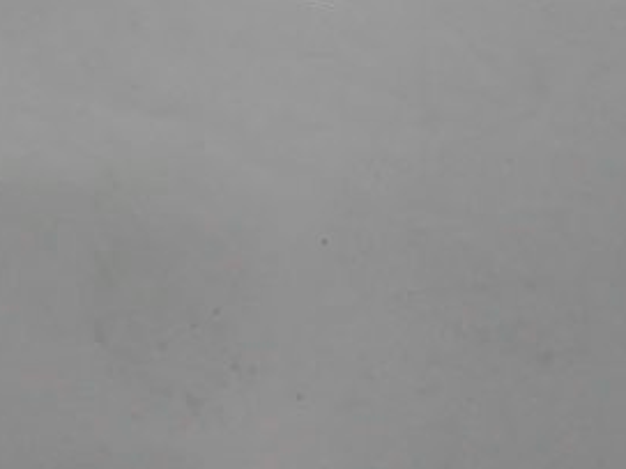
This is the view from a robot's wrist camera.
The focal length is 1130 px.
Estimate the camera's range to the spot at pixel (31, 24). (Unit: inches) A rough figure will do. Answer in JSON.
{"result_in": 6}

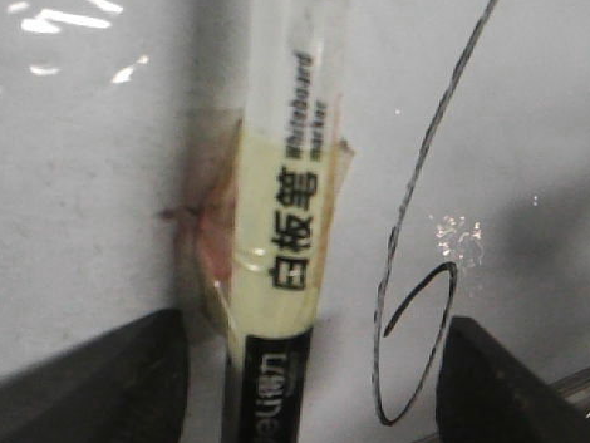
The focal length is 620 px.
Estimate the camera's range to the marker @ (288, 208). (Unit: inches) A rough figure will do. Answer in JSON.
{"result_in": 3}

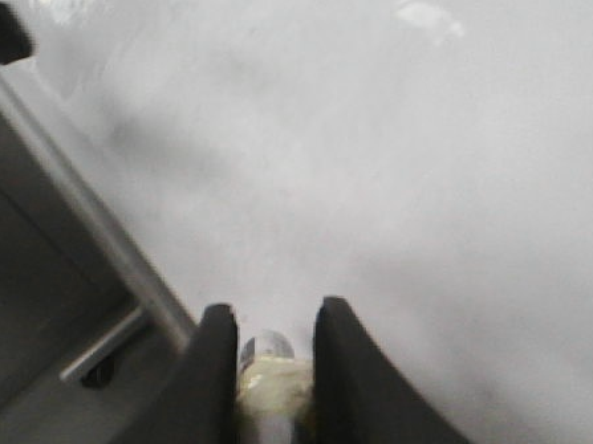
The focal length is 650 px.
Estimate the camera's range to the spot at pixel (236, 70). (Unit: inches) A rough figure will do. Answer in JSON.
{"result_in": 11}

